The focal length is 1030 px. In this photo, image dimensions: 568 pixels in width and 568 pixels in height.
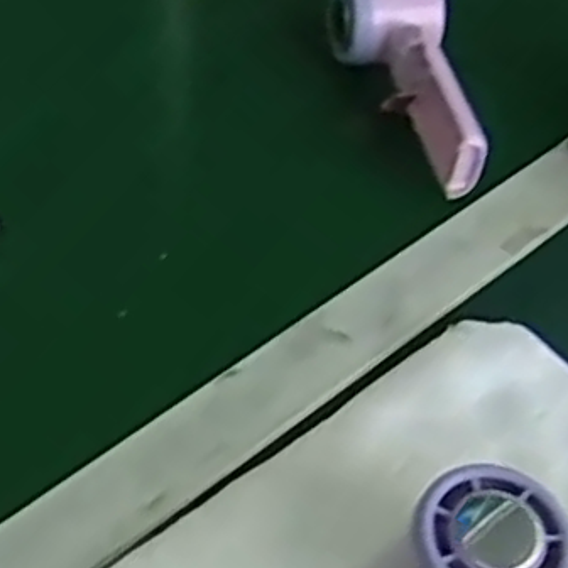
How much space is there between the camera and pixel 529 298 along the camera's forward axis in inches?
20.32

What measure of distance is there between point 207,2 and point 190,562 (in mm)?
554

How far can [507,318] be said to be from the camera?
1.633ft

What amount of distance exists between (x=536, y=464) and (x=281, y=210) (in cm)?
24.4

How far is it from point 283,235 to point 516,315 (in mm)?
180

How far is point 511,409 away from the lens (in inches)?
18.30

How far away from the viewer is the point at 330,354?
0.495 metres

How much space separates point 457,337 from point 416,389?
36 millimetres

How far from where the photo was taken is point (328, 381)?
1.598 ft

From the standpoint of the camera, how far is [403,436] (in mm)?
455

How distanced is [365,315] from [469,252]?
68 millimetres

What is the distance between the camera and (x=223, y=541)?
41.4 cm

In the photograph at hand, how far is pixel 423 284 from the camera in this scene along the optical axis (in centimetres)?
52.2

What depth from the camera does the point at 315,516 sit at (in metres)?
0.428

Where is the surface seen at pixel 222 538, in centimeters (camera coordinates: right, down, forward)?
(-2.5, 10.2, 41.5)

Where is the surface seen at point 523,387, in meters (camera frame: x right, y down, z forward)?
(0.106, 0.046, 0.474)

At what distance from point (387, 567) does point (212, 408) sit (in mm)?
108

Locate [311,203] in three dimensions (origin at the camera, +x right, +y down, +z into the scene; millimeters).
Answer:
(16, -48, 620)

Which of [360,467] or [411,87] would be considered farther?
[411,87]
